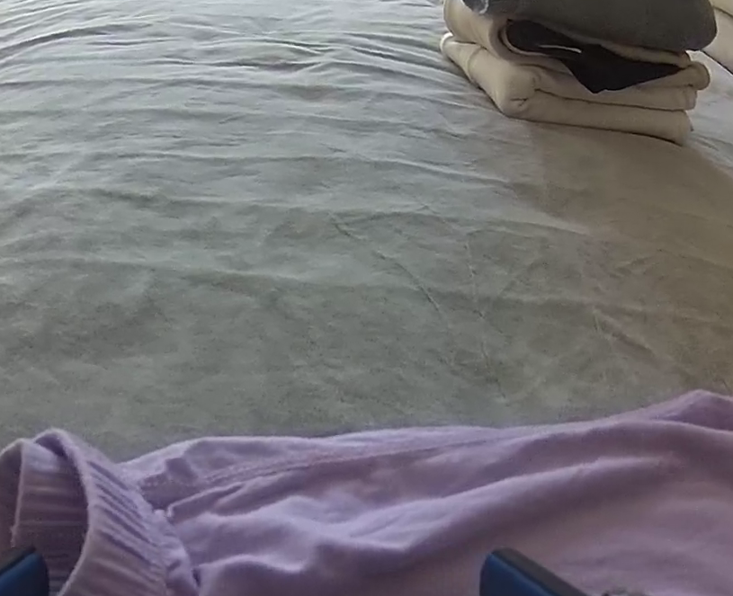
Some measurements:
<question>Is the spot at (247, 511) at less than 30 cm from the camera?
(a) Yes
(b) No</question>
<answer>a</answer>
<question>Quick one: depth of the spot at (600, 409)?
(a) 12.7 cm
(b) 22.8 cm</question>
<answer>b</answer>
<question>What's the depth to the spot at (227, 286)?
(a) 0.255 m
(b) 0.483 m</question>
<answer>a</answer>
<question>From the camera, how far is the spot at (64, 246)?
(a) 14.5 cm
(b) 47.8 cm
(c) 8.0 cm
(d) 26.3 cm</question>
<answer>d</answer>
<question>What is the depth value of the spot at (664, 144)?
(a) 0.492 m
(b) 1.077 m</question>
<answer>a</answer>
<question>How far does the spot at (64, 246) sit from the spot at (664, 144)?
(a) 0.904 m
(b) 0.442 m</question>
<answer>b</answer>
